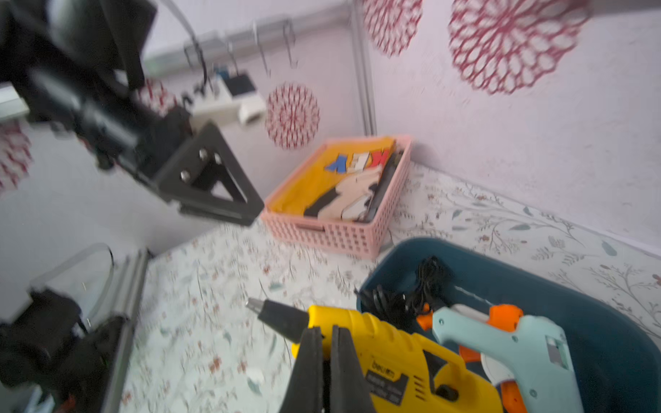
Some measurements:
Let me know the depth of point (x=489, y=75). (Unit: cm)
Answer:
45.1 cm
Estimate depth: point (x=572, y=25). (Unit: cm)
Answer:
33.8 cm
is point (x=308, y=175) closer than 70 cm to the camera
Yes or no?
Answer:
yes
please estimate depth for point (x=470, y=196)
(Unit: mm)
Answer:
516 mm
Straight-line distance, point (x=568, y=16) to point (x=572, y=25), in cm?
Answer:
1.3 cm
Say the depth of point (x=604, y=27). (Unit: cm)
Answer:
31.4 cm
